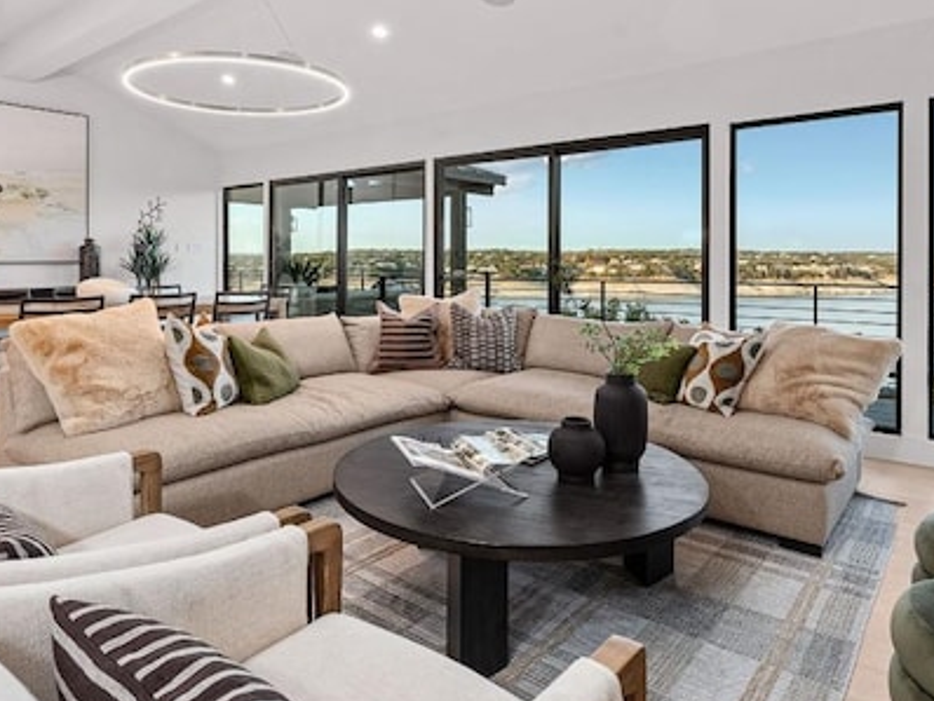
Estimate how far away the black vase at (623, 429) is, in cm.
257.6
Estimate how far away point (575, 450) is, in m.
2.461
